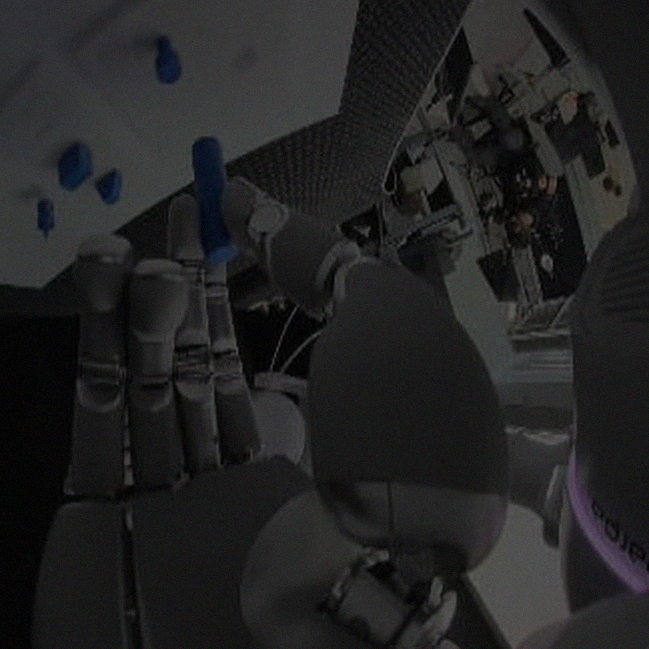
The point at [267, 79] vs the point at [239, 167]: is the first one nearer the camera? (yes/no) yes
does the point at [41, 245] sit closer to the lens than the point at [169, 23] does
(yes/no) no
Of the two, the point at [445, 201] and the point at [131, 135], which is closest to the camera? the point at [131, 135]
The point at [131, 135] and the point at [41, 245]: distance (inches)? 5.7 inches
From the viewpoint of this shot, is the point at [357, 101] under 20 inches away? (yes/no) yes
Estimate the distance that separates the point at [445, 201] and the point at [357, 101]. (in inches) 59.6 inches
